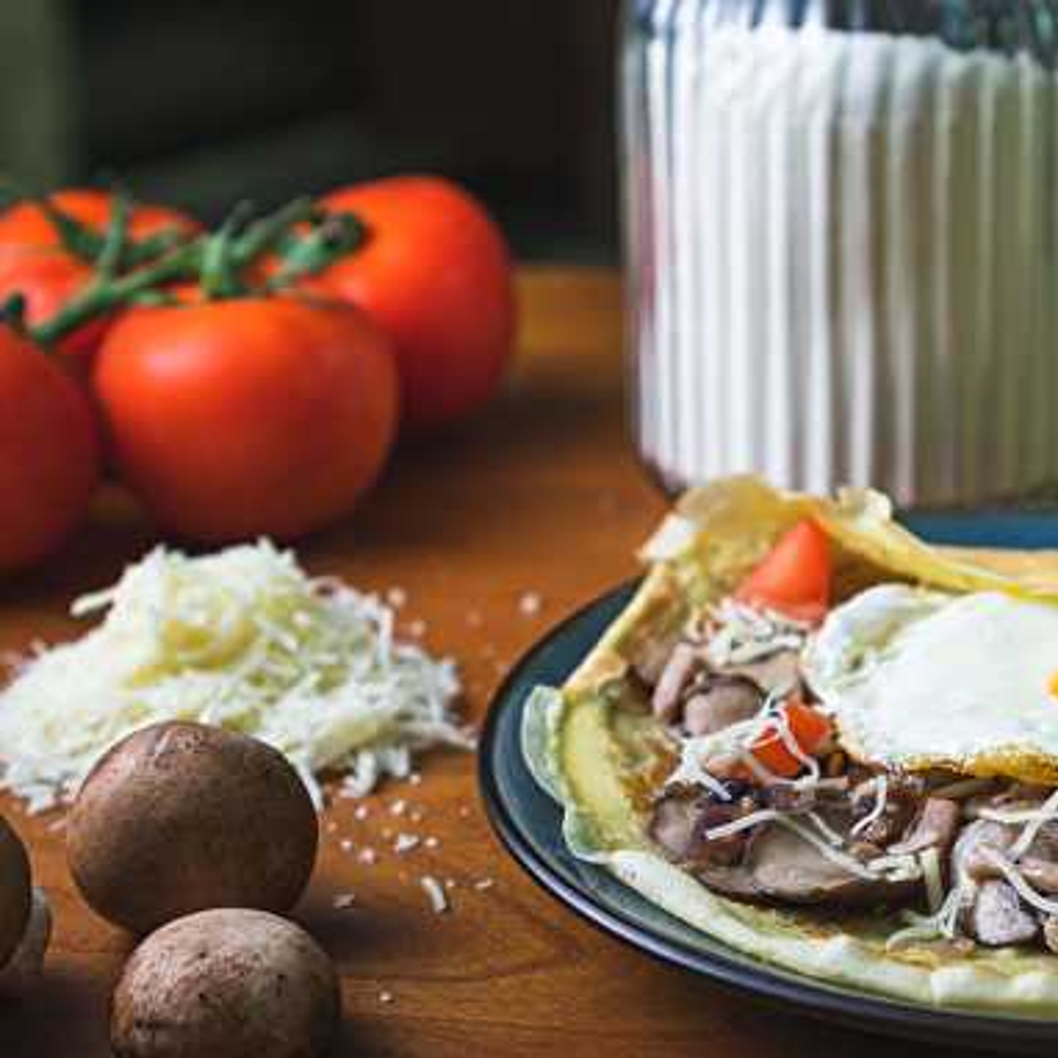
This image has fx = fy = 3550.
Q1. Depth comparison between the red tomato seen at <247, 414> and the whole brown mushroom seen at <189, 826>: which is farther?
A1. The red tomato.

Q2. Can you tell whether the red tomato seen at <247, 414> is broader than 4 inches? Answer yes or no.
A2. No.

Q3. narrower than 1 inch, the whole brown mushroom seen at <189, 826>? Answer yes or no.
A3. No.

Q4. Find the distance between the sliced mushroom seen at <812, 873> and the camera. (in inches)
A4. 22.7 inches.

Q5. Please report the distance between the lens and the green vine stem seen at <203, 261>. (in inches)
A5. 31.8 inches.

